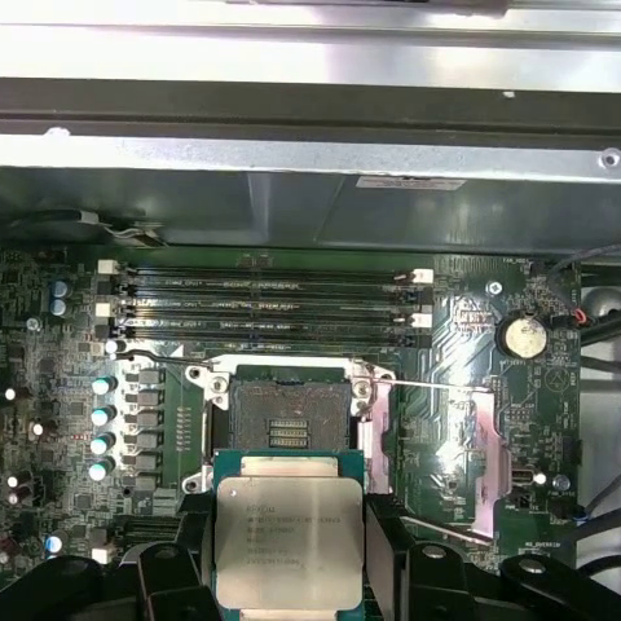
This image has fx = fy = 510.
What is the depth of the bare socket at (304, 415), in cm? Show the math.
Real size ≈ 5.7 cm
Endpoints: (232, 414), (350, 416)
Size in the image = √((350 − 232)² + (416 − 414)²) = 118 px
Depth = focal length × real size ÷ size in the image = 510 × 5.7 ÷ 118 = 24.6 cm
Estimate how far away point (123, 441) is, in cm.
25.5
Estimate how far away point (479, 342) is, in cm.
25.3
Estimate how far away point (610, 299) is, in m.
0.267
